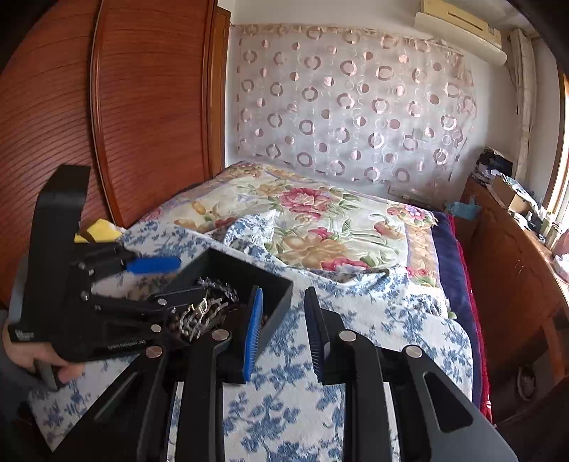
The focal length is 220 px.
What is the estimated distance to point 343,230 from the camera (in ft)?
3.14

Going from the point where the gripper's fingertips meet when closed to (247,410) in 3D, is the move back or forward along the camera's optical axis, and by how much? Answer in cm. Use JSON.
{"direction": "forward", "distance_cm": 4.3}

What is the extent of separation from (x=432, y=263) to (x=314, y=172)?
59.33 inches

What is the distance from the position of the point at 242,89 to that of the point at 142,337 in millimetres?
2329

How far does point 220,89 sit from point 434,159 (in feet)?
6.93

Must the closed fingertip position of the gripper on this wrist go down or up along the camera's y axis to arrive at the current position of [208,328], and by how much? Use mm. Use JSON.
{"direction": "down", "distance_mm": 66}

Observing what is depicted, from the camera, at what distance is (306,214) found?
40.90 inches

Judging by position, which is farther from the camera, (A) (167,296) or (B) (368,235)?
(B) (368,235)

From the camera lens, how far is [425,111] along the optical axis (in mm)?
1316

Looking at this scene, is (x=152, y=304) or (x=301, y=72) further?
(x=301, y=72)

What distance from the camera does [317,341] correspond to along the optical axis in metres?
0.07

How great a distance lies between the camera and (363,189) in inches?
77.39

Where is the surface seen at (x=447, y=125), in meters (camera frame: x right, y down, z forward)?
(1.396, -0.974, 1.276)

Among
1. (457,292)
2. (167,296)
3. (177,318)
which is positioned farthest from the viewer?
(457,292)

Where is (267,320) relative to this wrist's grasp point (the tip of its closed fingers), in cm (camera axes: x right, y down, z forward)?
(-1.6, 4.3, 7.6)

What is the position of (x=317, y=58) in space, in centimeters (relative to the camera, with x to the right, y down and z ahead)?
(29.8, -158.6, 141.1)

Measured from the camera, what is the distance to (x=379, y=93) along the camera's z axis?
1.41 m

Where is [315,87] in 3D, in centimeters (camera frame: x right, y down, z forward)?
(28.3, -134.5, 158.9)

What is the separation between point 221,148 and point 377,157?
1.58 meters

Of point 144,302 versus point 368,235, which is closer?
point 144,302

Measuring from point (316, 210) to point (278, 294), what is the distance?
86.9 centimetres

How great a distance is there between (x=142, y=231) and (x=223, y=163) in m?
2.07

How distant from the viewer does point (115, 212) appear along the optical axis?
2.511 ft

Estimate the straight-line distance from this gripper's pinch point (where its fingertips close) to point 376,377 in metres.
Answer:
0.08

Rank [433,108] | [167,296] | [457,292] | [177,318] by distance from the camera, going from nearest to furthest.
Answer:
1. [167,296]
2. [177,318]
3. [457,292]
4. [433,108]

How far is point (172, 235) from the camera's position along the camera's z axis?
39.4 cm
